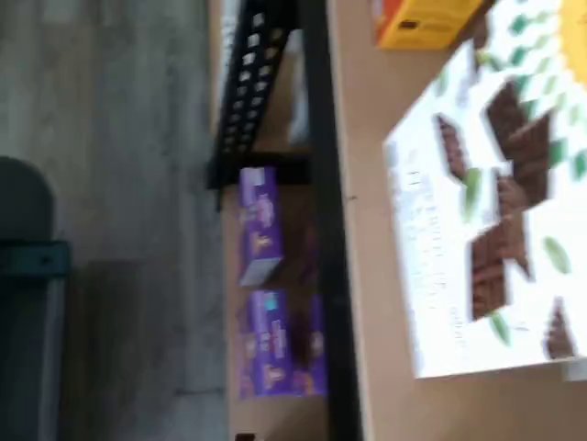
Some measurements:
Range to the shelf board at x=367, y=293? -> 31.4 cm
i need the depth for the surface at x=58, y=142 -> 104.1 cm
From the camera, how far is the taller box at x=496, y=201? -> 22.6 cm
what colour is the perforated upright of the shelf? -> black
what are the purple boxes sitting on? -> the lower shelf board
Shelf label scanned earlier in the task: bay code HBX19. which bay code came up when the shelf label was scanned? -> HBX19
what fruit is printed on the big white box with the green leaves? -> no fruit seen there, it's brown chocolate-like pieces
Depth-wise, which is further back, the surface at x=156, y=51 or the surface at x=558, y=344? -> the surface at x=156, y=51
